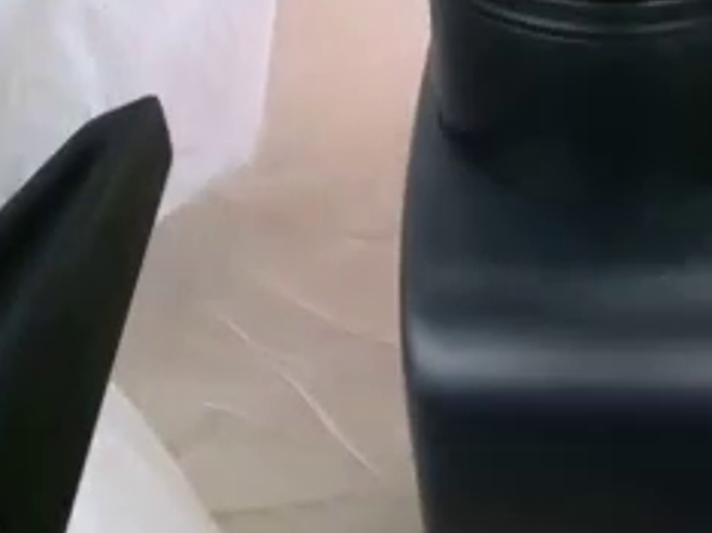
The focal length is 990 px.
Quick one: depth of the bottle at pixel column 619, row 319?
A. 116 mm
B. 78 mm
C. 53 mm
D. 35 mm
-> B
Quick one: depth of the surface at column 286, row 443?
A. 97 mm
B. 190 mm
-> B
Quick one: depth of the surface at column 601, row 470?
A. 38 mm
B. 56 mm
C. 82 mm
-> C
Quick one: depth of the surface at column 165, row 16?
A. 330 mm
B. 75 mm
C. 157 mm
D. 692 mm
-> C
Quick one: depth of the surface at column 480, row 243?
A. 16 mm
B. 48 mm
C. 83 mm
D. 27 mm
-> C
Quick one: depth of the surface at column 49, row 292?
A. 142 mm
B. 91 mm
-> B
